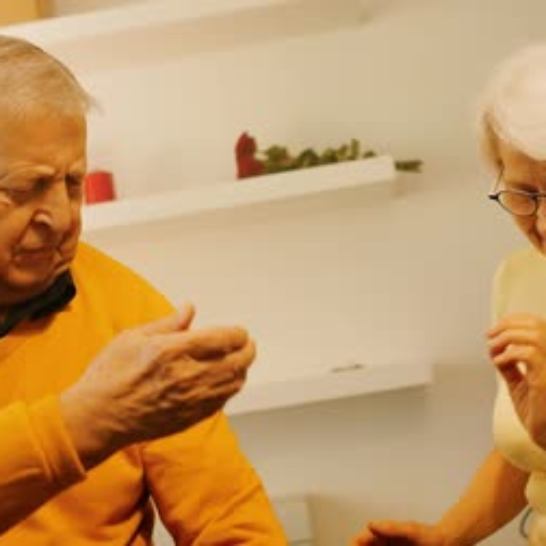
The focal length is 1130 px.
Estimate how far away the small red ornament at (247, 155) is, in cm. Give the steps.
Edge pixels: (246, 131), (250, 177)
Actual size ~ 10.4 cm
Apparent size = sqrt((250 - 246)**2 + (177 - 131)**2) = 46 px
Distance = focal length * actual size / apparent size = 1130 * 10.4 / 46 = 255.5 cm
